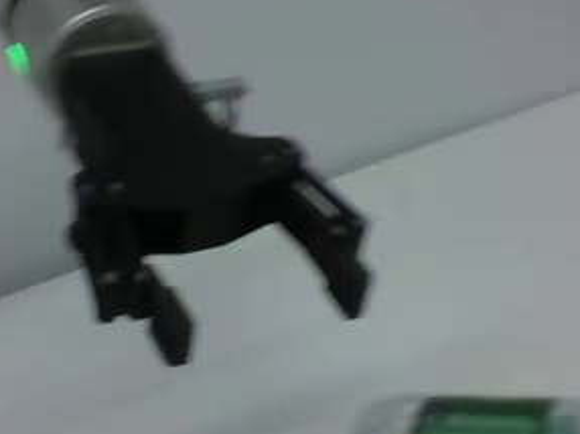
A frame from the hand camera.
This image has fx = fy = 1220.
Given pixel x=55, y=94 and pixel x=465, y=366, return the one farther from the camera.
pixel x=465, y=366
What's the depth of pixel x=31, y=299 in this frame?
about 0.876 metres
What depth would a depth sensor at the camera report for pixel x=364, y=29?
about 0.929 metres
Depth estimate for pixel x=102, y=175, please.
about 0.450 metres
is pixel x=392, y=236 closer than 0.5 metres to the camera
no
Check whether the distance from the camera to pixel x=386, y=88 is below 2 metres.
yes
